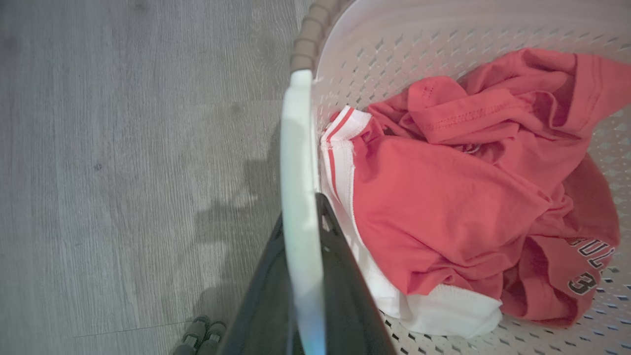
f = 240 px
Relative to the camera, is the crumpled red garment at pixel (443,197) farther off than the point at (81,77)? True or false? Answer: false
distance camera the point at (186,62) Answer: ~0.357 m
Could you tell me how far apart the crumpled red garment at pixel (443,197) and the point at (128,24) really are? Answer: ~0.474 m
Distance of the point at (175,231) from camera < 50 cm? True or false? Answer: true
